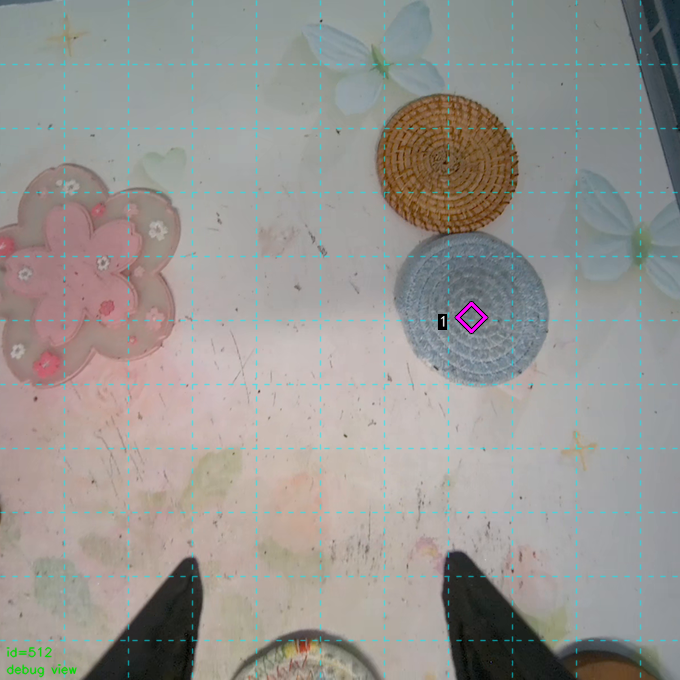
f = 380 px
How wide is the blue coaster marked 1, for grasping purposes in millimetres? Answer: 111
